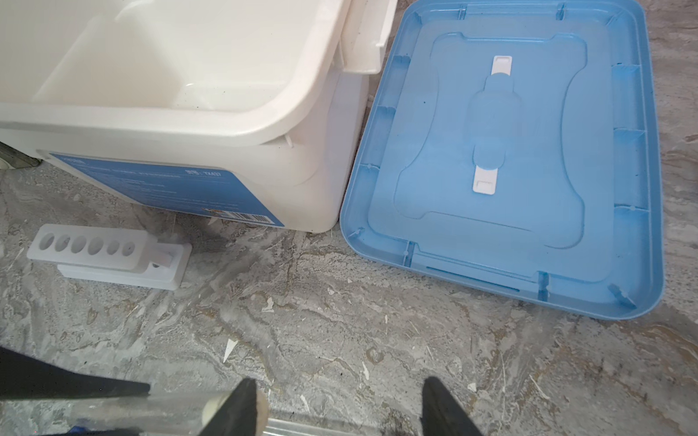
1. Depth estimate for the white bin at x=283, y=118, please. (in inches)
5.0 inches
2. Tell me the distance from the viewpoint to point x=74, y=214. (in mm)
362 millimetres
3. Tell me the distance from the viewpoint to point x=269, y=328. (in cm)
26.2 centimetres
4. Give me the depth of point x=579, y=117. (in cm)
29.0 centimetres
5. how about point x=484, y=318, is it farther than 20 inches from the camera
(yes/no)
No
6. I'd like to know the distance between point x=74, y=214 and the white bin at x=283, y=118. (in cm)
40.3 centimetres
